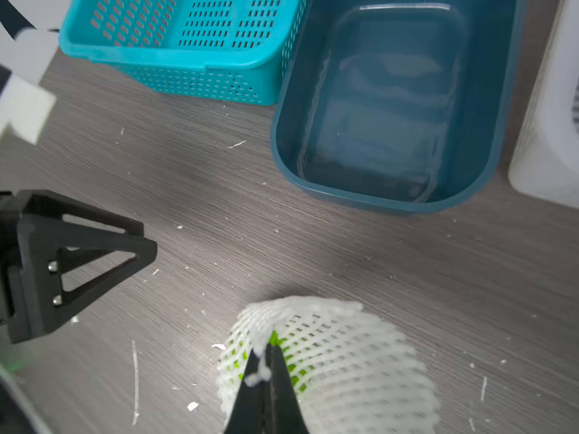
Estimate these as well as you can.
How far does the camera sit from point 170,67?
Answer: 20.5 cm
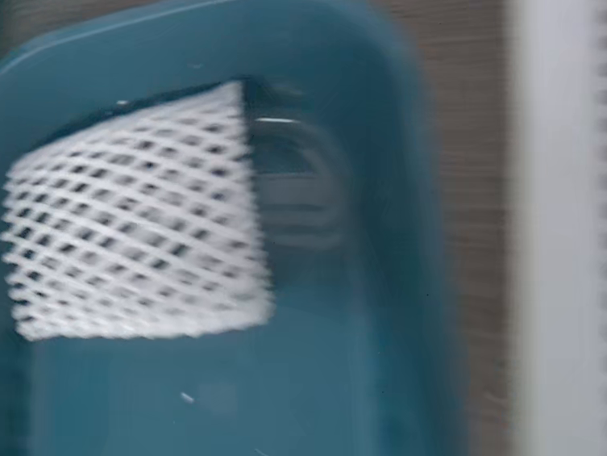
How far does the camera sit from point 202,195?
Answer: 18.4 cm
